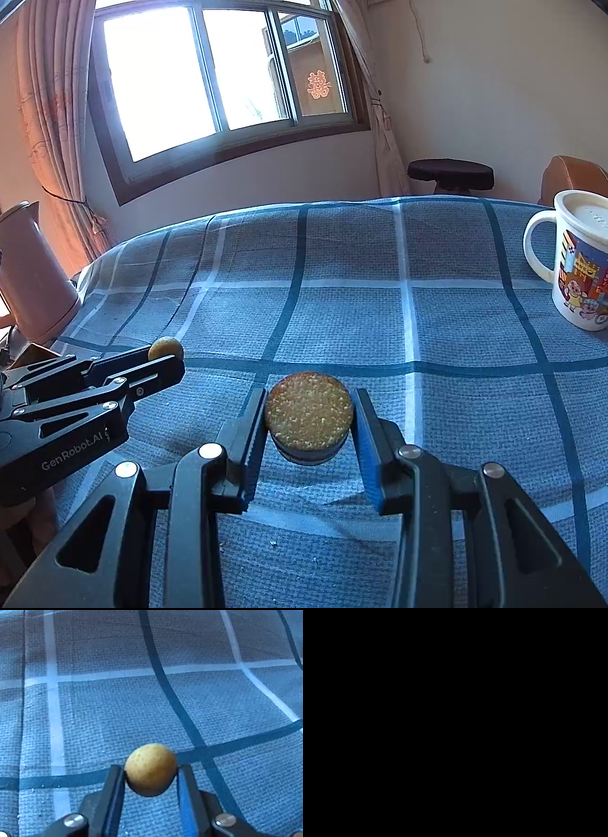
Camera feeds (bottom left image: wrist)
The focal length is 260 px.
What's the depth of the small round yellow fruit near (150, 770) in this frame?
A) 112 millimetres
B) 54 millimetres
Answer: A
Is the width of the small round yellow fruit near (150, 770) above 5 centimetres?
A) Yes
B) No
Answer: B
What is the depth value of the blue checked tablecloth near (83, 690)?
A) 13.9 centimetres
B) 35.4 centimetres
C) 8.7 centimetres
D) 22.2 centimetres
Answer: D
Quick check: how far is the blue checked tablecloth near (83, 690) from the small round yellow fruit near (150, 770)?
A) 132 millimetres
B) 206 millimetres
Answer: A
